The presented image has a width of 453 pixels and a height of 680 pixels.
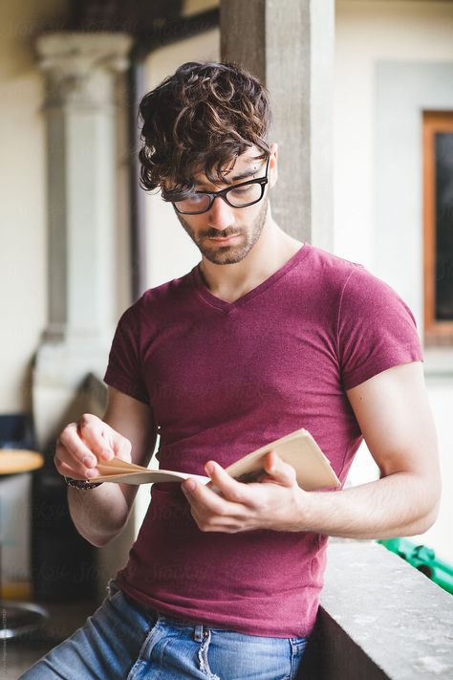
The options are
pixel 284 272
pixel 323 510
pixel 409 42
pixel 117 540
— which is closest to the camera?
pixel 323 510

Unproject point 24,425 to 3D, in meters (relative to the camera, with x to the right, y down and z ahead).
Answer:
(-1.08, 0.46, 4.84)

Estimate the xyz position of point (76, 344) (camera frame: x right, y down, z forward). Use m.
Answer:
(-0.80, 0.03, 4.83)

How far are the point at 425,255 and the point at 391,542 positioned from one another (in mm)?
2838

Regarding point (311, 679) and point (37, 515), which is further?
point (37, 515)

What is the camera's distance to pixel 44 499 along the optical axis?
469 centimetres

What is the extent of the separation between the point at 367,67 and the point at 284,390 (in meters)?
3.47

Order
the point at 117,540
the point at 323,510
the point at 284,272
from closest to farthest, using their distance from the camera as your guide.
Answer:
1. the point at 323,510
2. the point at 284,272
3. the point at 117,540

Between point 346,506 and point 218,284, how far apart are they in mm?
477

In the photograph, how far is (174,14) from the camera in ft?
14.9

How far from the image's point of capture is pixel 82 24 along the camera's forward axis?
4.63m

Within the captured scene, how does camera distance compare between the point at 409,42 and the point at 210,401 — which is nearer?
the point at 210,401

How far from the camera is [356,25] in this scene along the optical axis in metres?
4.50

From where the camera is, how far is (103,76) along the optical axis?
4758mm

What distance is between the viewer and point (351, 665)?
1.39 m

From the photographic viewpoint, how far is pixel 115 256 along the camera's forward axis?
4934 mm

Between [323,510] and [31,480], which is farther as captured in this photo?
[31,480]

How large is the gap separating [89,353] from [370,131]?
1845 millimetres

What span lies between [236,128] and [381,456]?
571 millimetres

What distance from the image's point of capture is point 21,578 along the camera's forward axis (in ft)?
15.8

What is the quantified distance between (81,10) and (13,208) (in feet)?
3.68

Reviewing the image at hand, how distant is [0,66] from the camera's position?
487 cm

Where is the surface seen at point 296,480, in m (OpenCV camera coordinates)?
(0.10, 0.20, 1.29)
